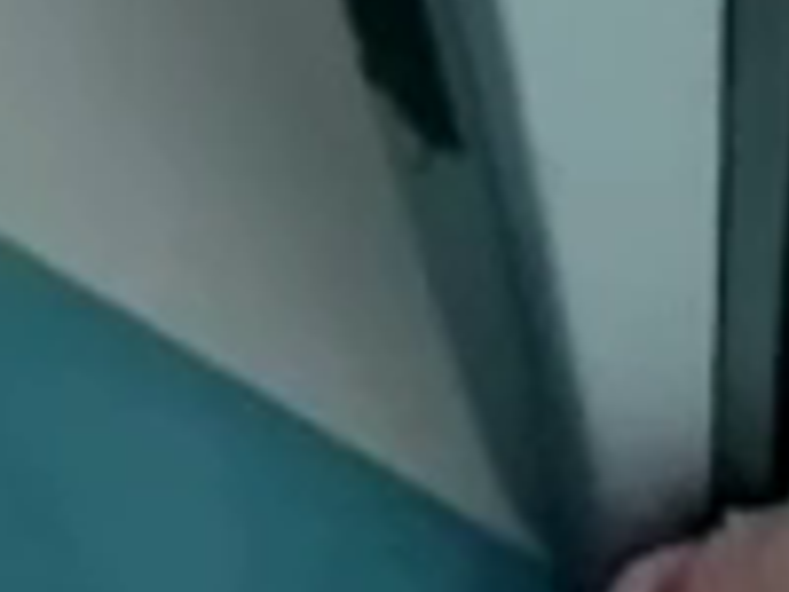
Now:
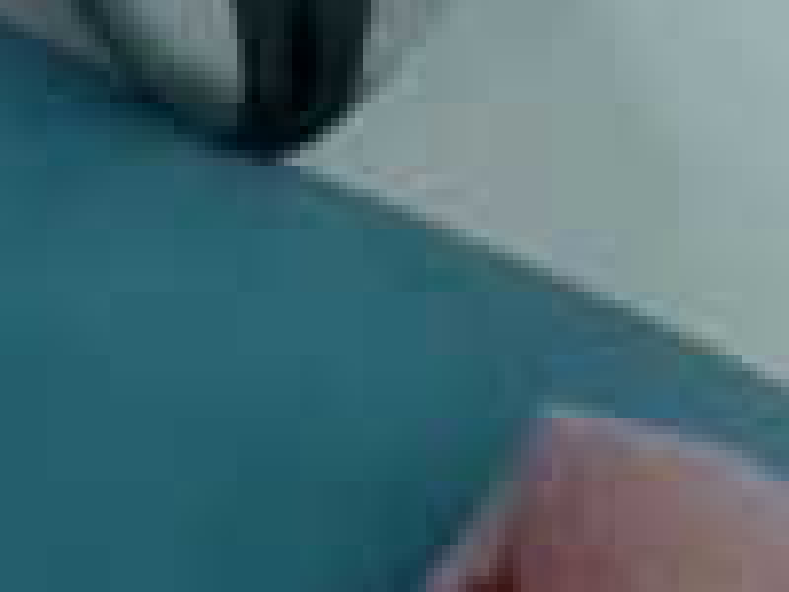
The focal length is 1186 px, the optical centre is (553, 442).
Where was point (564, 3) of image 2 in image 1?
out of view
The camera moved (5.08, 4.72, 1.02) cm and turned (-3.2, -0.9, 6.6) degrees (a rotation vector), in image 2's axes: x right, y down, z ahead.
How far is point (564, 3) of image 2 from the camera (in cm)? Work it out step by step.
Match in image 1: out of view, so can't triangulate
Estimated depth ≈ 16.7 cm
